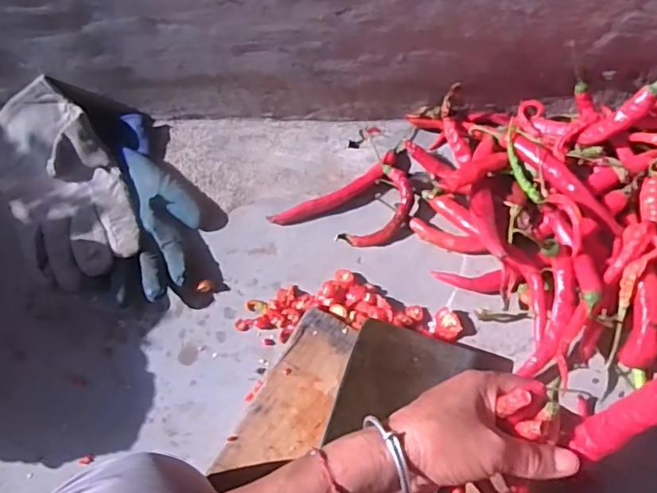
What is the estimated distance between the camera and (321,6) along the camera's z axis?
0.49 metres

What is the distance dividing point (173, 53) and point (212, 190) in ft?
0.47

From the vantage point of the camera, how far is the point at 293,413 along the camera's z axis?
1.591 feet

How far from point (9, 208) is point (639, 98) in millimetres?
629

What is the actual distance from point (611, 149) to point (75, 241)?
54.2 cm

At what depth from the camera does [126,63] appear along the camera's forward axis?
22.11 inches

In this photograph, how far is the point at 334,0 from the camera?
48.8 centimetres

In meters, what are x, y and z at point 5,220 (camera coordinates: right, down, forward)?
(-0.355, -0.028, 0.583)

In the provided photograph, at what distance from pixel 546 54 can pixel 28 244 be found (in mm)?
556

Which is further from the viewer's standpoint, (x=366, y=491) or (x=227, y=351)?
(x=227, y=351)

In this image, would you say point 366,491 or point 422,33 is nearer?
point 366,491

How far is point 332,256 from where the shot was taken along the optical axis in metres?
0.57

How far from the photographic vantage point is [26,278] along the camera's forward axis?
0.56 m

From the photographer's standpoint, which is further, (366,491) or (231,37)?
(231,37)

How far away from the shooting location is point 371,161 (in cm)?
61.7

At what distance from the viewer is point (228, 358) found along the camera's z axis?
52.8cm

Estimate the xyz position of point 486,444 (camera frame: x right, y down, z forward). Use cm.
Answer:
(8.8, 11.3, 32.0)

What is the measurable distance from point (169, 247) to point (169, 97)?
17.4 centimetres

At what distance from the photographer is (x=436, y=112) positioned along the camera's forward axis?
0.61 metres

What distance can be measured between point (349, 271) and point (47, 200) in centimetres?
33.3

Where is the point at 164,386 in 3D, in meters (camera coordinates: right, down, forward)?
(-0.159, 0.135, 0.516)
